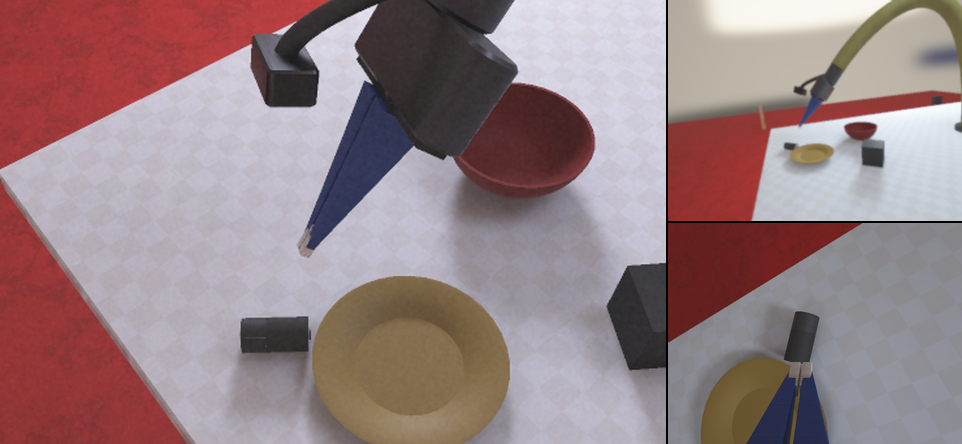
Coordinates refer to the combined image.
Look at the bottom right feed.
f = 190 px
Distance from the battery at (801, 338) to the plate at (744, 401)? Approx. 4.0 in
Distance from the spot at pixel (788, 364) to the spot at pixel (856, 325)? Approx. 3.3 in
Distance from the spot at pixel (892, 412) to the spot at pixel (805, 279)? Approx. 6.5 in
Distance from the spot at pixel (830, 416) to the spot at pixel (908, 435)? Approx. 2.7 in
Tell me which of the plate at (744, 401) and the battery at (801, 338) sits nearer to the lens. The battery
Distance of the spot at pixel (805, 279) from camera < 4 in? No
